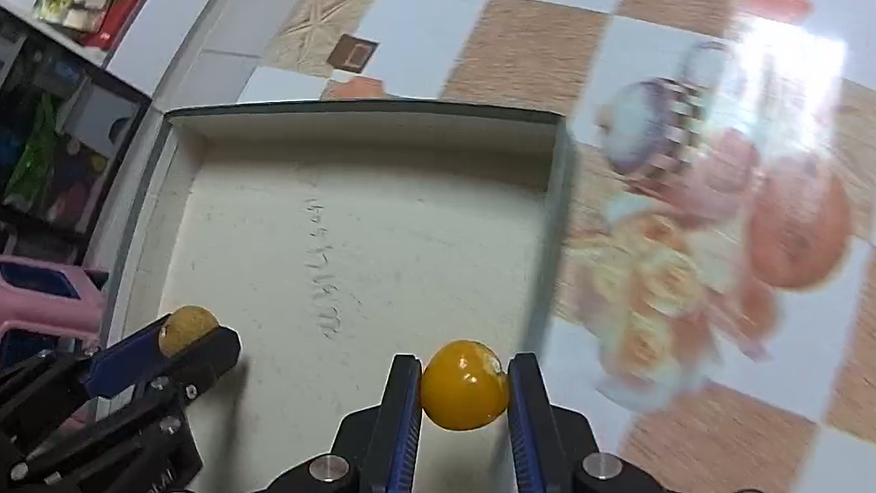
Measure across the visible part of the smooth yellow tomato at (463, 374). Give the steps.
True span ≈ 2.1 cm
Opposite edges: (463, 340), (463, 430)
Span in pixels = 430 − 340 = 90 px
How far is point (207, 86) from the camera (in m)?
1.223
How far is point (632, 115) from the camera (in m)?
0.184
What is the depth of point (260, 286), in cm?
21.6
